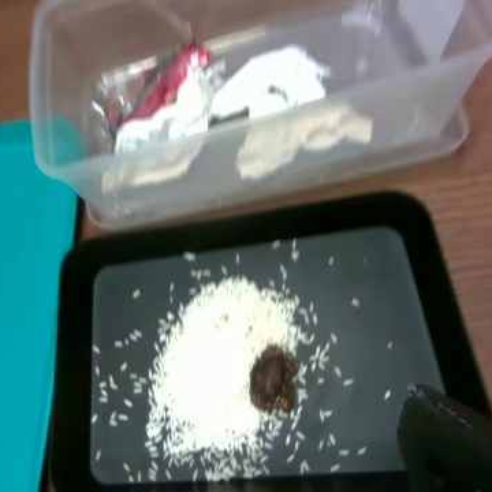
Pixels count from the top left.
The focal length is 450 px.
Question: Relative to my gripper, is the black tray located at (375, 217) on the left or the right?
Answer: Right

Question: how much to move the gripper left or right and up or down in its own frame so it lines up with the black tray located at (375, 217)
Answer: Right: 14.2 cm, then down: 4.9 cm

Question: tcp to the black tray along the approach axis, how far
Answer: 24.1 cm

